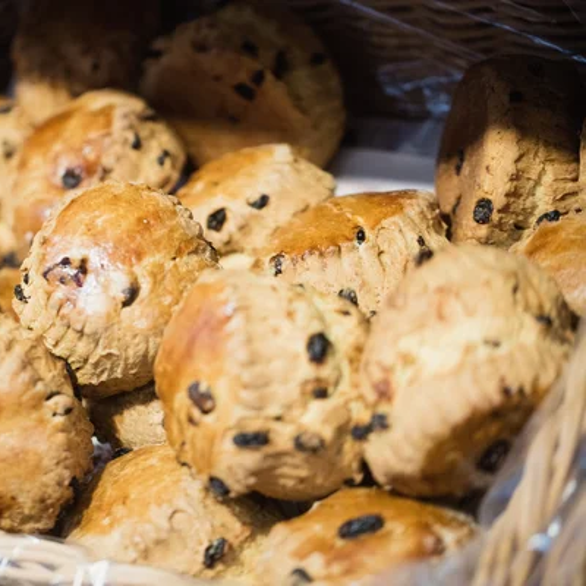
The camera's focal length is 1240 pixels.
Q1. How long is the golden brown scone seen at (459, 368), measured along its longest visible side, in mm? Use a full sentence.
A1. A ruler laid along the golden brown scone seen at (459, 368) would read about 70 mm.

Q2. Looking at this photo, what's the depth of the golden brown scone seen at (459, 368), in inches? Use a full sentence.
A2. Relative to the camera, the golden brown scone seen at (459, 368) sits at a depth of 12.8 in.

